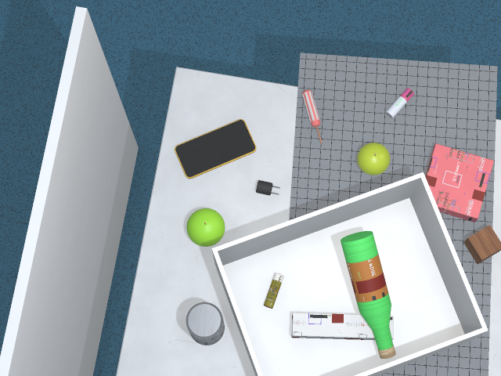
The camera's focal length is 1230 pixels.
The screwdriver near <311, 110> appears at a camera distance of 2.4 meters.
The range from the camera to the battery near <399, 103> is 2.4 meters.
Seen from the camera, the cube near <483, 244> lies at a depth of 2.3 meters.
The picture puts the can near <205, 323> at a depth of 2.2 meters.
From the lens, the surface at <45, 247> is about 2.2 meters away.
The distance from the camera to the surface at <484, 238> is 2.3 meters.
